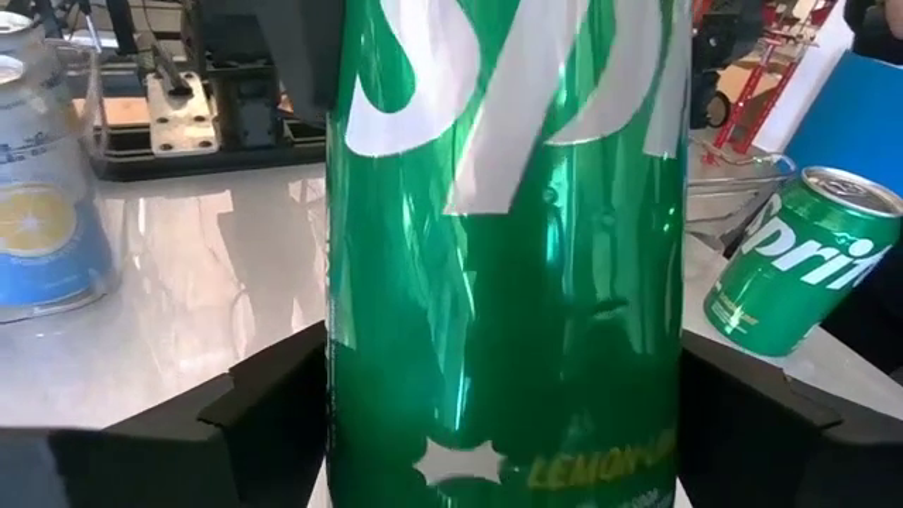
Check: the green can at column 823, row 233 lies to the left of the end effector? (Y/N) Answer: N
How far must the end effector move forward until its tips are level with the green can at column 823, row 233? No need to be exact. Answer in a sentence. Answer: Along the tool axis, the green can at column 823, row 233 sits beyond the tool tip by 15 cm.
